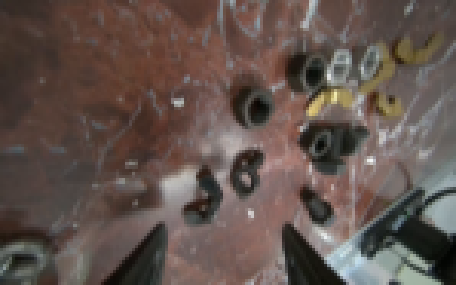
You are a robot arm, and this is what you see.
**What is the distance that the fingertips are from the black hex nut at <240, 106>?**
It measures 0.071 metres.

